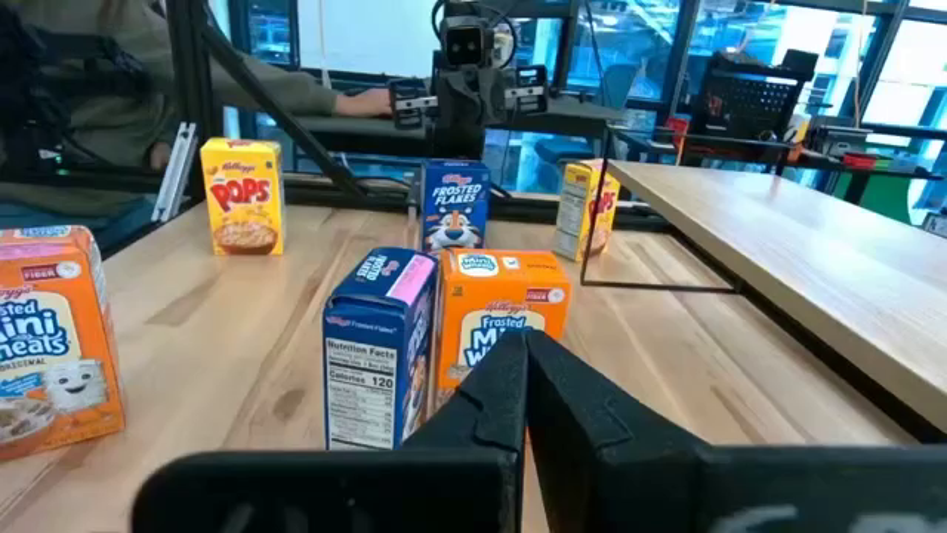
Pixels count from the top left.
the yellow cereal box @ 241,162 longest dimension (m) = 0.124
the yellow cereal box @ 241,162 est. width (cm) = 7.7
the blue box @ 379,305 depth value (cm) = 22.8
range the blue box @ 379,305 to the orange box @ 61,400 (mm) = 206
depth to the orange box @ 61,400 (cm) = 27.1
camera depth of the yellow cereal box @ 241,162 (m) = 0.500
